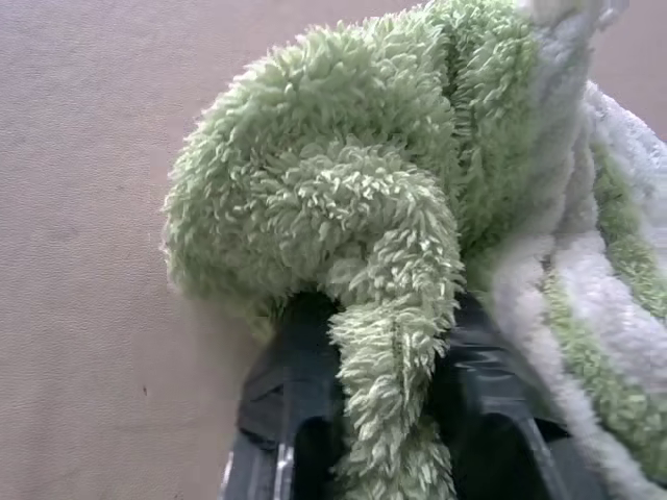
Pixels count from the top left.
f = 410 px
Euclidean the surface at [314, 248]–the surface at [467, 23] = 5.3 cm
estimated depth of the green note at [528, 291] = no green note in this image
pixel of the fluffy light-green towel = [355, 208]
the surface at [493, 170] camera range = 8.1 cm
